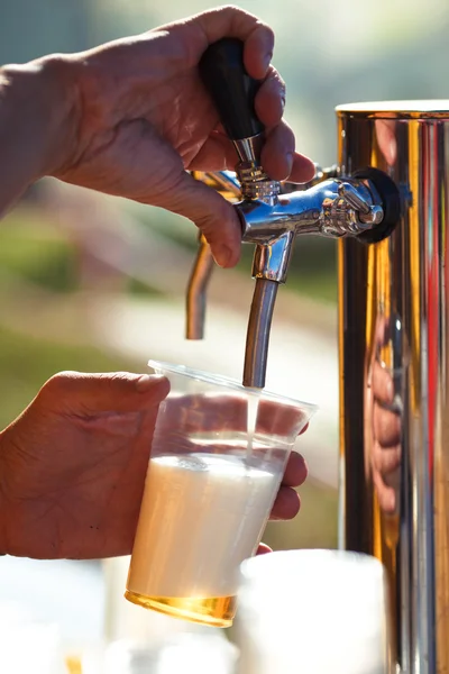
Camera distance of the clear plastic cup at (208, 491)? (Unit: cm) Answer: 85.2 centimetres
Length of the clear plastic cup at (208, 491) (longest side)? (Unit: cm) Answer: 12.7 centimetres
